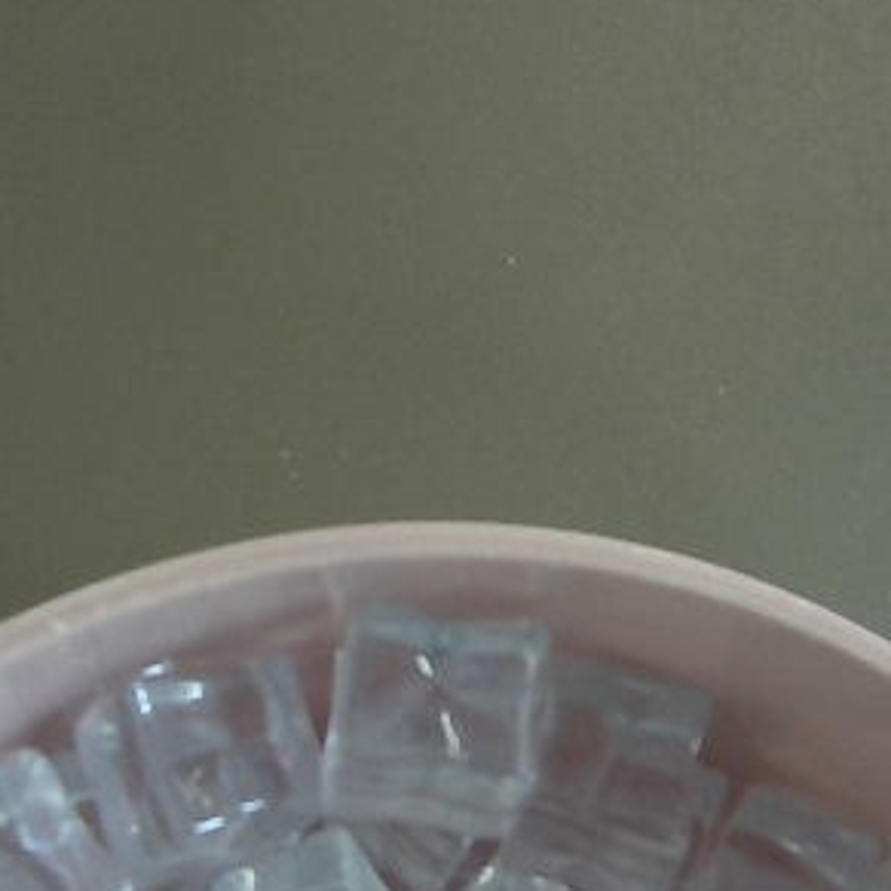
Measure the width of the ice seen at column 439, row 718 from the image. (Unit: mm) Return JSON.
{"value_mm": 26}

